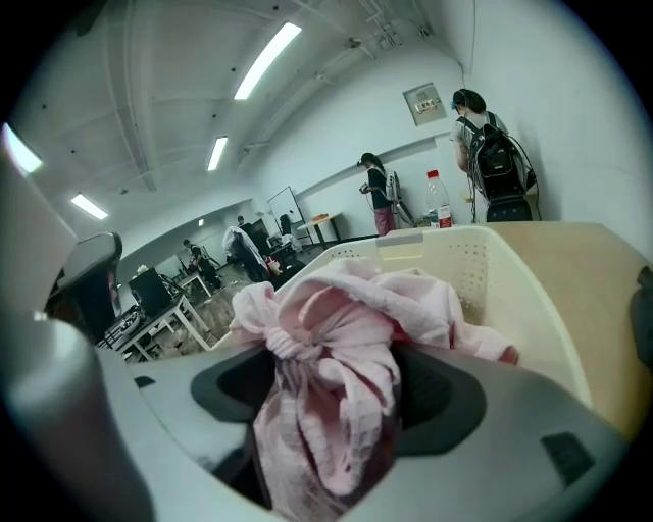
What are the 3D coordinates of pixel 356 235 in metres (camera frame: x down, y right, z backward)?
(-0.649, 0.636, -3.460)

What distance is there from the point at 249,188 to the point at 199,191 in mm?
1576

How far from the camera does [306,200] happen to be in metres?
3.77

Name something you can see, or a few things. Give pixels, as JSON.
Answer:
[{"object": "pink cloth", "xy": [328, 335]}]

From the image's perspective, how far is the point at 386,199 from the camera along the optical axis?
217.4cm

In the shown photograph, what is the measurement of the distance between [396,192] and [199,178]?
5144 millimetres

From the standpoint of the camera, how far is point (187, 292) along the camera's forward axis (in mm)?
3684

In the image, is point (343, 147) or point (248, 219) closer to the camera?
point (343, 147)

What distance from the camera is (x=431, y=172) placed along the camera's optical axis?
0.33m

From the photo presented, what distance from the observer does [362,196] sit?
287.3 cm

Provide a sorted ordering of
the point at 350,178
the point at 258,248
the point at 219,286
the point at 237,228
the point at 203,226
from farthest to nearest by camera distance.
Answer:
the point at 203,226
the point at 219,286
the point at 350,178
the point at 258,248
the point at 237,228

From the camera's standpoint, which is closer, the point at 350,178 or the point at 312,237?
the point at 350,178

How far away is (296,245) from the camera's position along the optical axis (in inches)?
157.05

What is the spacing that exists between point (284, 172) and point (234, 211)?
9.838 ft

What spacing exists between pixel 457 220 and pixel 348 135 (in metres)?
2.33

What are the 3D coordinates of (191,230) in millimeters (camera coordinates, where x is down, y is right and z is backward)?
(-1196, -5046, -4510)

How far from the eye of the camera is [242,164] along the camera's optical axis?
3821mm

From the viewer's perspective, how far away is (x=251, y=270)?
1987 mm
